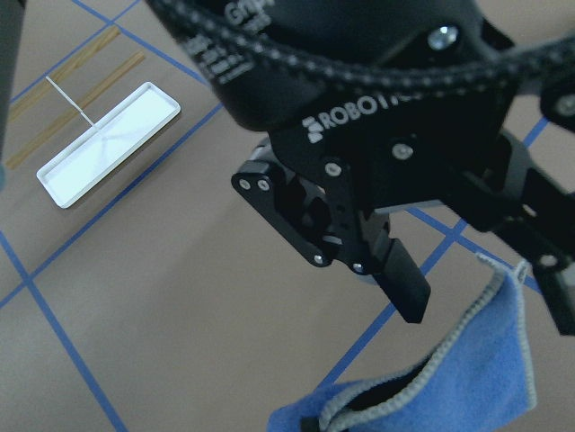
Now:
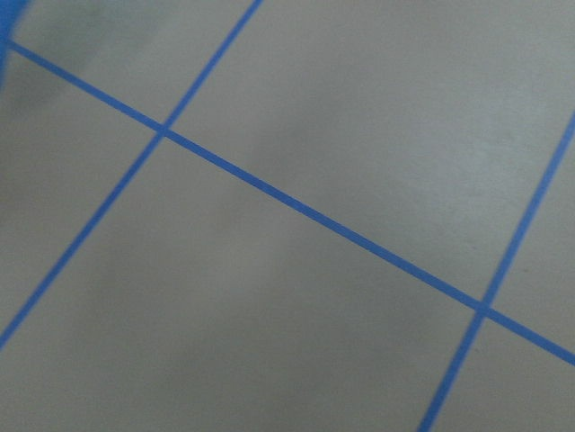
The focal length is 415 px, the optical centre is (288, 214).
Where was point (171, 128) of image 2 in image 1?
[464, 234]
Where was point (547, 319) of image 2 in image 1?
out of view
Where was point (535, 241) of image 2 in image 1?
out of view
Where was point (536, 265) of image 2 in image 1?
out of view
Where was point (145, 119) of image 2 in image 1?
[436, 222]
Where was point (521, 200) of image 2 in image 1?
out of view
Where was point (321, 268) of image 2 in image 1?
out of view
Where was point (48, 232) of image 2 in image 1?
[334, 324]
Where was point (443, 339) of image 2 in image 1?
out of view
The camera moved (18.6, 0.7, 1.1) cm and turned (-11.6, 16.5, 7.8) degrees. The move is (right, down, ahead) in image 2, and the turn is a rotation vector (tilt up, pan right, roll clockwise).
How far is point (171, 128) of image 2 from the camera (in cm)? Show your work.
Match in image 1: (464, 234)
Lens distortion: small
With the camera's turn undone = (464, 234) rotated by (11.6, -16.5, -7.8) degrees = (332, 136)
Shift in x = 332 − 171 = 161 px
Pixels from centre = 332 − 288 = 44 px
Depth = (focal length × move right − pixels from centre × move ahead) ÷ shift = (415 × 18.6 − 44 × 1.1) ÷ 161 = (7719 − 48.4) ÷ 161 = 7670.6 ÷ 161 = 47.6 cm
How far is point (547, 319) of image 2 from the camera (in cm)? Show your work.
Match in image 1: out of view, so can't triangulate
Estimated depth ≈ 40.5 cm
